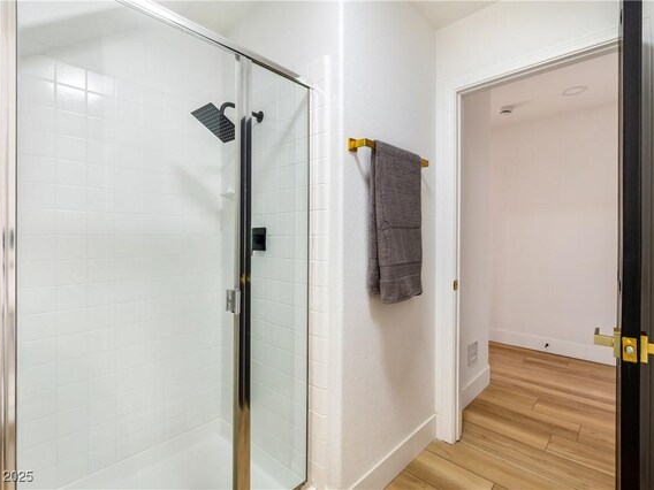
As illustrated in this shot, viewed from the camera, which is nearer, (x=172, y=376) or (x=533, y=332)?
(x=172, y=376)

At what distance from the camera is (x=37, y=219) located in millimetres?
1432

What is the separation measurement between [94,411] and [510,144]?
4.14 m

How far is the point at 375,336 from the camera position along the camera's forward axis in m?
1.57

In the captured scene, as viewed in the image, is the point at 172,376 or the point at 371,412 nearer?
the point at 371,412

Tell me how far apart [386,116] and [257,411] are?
146cm

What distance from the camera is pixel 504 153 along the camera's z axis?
12.0 ft

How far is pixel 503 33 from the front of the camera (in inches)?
66.9

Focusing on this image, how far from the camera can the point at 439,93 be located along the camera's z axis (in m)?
1.94

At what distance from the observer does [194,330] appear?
1904 millimetres

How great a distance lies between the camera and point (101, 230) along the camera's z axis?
1616mm

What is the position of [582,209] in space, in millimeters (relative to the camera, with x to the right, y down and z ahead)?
(2471, -340, 3185)

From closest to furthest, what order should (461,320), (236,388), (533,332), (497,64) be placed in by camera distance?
(236,388)
(497,64)
(461,320)
(533,332)

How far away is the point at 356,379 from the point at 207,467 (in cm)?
97

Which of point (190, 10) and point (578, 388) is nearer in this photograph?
point (190, 10)

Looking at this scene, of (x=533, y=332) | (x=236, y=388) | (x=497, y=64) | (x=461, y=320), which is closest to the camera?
(x=236, y=388)

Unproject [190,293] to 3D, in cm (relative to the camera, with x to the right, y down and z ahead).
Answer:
(-76, 27, 190)

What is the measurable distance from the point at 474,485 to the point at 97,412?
5.99ft

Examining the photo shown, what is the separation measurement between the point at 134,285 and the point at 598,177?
3.84m

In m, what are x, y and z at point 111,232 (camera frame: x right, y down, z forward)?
(-1.03, -0.06, 1.64)

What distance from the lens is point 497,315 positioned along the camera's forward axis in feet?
12.3

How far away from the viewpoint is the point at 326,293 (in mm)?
1417

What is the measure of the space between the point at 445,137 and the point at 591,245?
2.29 meters
